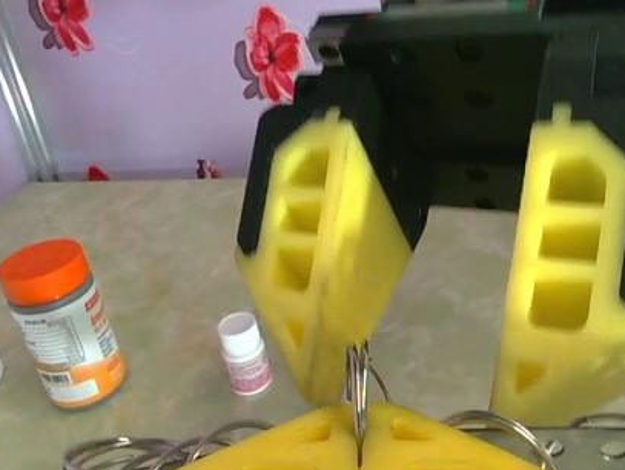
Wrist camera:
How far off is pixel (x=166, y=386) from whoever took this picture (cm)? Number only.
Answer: 43.8
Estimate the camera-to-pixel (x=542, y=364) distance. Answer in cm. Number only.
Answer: 10.6
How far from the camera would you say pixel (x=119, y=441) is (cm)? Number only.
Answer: 38.8
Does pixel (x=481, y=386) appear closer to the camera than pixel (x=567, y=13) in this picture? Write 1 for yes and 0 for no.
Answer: 0
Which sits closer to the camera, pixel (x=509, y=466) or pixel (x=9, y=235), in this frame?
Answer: pixel (x=509, y=466)
